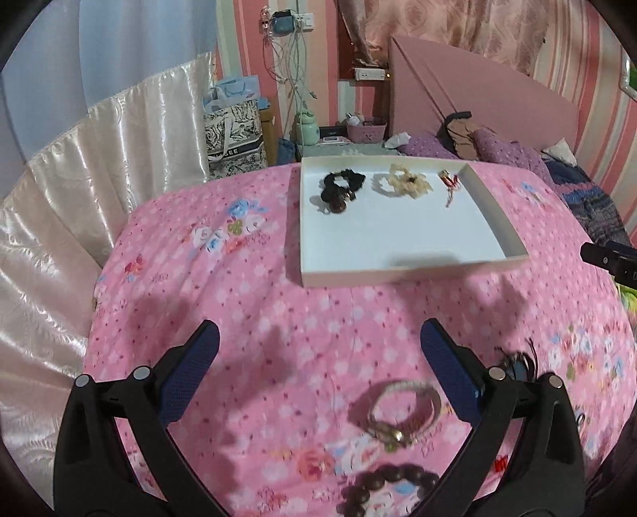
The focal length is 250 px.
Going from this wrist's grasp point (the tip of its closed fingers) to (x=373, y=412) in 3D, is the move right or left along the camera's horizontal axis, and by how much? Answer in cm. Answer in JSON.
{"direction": "right", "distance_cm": 5.3}

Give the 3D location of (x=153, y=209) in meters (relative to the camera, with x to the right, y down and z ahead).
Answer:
(-0.312, -0.085, 0.388)

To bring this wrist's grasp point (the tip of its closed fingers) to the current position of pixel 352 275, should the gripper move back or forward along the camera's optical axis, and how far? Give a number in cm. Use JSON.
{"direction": "forward", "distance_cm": 13.4}

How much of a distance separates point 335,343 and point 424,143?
3.579 ft

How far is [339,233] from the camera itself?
0.336 m

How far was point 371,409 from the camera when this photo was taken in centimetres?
19.8

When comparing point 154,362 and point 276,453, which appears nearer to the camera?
point 276,453

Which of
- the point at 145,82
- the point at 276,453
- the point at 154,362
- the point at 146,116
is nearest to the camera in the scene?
the point at 276,453

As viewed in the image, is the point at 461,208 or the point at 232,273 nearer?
the point at 232,273

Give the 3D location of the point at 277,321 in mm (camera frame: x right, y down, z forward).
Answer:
(-44, 74, 258)

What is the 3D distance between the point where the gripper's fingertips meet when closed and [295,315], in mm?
140

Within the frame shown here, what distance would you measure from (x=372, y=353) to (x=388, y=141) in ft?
3.544

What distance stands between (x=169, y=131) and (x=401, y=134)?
0.953 m

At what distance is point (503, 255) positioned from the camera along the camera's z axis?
0.302 metres

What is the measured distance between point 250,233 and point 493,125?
151.0 centimetres

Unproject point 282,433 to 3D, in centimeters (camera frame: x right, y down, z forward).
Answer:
(-3.3, 17.0, 18.5)

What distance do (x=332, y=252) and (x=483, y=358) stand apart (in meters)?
0.232

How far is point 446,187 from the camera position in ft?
1.313

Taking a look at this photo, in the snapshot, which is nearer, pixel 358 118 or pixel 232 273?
pixel 232 273

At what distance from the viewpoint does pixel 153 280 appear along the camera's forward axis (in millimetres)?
284

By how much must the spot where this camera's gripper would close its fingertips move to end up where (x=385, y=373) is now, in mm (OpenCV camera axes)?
(68, 85, 90)

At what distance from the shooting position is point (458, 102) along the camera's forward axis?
3.096 ft

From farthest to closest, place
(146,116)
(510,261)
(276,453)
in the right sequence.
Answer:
(146,116) → (510,261) → (276,453)

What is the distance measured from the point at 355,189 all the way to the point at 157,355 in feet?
1.198

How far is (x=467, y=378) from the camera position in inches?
2.52

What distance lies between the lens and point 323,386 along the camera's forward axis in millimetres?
215

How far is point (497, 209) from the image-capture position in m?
0.327
